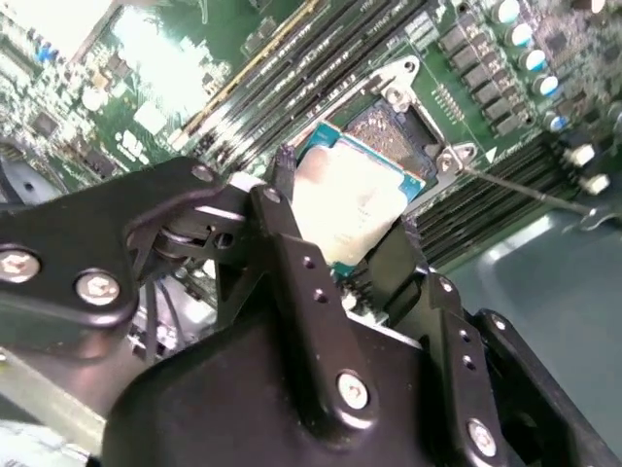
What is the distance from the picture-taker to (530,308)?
0.193m

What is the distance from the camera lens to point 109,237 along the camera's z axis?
71 mm

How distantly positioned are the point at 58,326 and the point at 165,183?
0.149 feet

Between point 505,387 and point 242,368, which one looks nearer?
point 242,368

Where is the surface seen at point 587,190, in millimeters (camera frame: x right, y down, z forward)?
(144, -21, 198)

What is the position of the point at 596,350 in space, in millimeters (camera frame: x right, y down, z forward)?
(120, 50, 159)

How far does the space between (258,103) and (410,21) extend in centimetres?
8.0

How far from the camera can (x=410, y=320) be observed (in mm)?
111

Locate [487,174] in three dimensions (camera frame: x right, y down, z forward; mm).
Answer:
(97, -31, 210)

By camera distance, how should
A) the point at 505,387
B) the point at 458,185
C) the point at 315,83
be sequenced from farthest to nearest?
the point at 458,185, the point at 315,83, the point at 505,387

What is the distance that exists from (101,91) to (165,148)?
0.040 m

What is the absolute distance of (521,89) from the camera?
187 mm

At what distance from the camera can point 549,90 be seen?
0.180 metres

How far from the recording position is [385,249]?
0.147 m

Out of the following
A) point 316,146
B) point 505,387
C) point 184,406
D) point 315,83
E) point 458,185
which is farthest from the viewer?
point 458,185

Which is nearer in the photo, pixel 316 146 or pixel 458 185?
pixel 316 146

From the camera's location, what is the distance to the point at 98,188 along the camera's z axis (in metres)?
0.080

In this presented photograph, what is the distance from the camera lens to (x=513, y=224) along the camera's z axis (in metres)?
0.225

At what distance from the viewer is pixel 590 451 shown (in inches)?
3.08

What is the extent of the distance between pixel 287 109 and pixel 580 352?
172 mm

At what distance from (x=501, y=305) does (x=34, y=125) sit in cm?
26.7

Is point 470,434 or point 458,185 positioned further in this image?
point 458,185

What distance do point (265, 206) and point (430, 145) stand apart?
12.9cm
